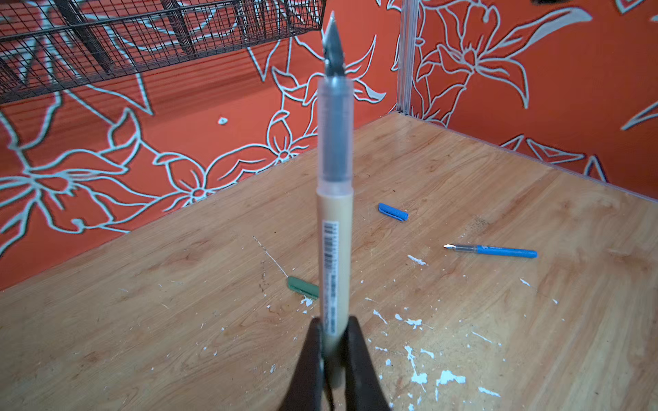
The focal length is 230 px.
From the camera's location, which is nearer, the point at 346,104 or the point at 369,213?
the point at 346,104

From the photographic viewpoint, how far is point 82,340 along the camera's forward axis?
33.0 centimetres

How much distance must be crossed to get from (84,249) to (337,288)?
66.9cm

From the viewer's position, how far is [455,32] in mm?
605

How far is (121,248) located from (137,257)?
5.5 centimetres

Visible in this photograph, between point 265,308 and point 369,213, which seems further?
point 369,213

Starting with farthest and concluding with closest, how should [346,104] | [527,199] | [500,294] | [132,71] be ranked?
1. [527,199]
2. [132,71]
3. [500,294]
4. [346,104]

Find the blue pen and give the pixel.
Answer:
[499, 251]

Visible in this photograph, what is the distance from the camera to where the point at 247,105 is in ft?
1.792

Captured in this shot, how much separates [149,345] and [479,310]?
1.452ft

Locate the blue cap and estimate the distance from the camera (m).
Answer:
[392,211], 0.425 m

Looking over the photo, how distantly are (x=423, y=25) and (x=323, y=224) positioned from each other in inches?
31.48

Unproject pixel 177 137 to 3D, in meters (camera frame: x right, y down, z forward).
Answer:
(-0.337, -0.120, 0.494)

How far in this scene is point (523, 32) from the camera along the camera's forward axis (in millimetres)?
497

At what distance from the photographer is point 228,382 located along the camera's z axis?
27.2cm

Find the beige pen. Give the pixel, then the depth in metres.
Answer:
(334,213), 0.072 metres

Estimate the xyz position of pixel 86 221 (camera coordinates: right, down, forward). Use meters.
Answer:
(-0.504, 0.045, 0.468)

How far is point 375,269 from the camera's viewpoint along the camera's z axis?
35.6 centimetres

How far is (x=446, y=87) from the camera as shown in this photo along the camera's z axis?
686 mm

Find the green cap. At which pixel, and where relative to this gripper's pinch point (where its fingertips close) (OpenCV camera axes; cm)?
(302, 286), offset (-4.6, 7.2, 24.6)

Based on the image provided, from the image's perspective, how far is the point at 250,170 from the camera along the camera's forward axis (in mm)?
619
